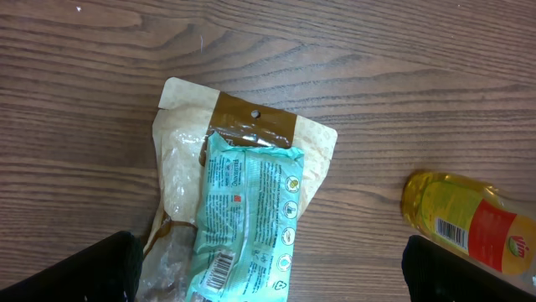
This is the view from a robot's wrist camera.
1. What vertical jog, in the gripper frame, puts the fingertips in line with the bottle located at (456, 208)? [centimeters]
6.3cm down.
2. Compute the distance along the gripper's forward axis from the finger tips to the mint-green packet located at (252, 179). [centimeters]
10.0cm.
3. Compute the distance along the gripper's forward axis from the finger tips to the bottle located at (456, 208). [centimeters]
10.3cm.
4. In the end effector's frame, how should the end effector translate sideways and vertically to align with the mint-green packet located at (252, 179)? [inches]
0.4in to the left, 1.3in down.
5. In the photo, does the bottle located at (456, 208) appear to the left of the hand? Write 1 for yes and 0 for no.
0
